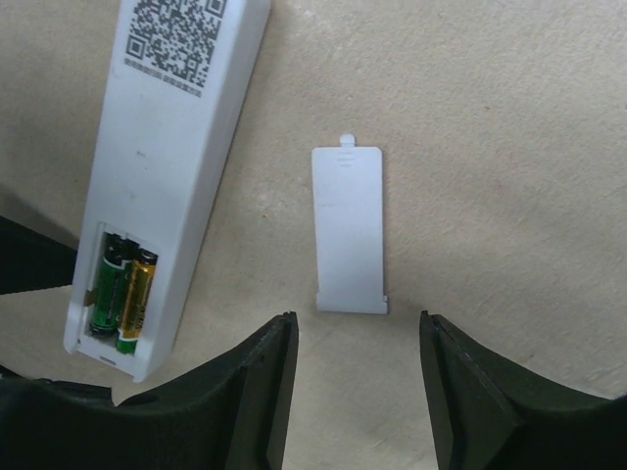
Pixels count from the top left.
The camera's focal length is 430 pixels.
How much more must the gripper move forward for its fingers to be level with the loose white battery cover located at (351, 230)?
2.3 centimetres.
how far left-right is the remote located at (176, 137) relative to the hand
A. 5.5 centimetres to the right B. 5.5 centimetres to the left
B. 5.5 centimetres to the left
How far ahead along the tool axis is the remote located at (176, 137) from the TCP?
A. 28.1 centimetres B. 13.1 centimetres C. 6.1 centimetres D. 2.8 centimetres
D. 2.8 centimetres
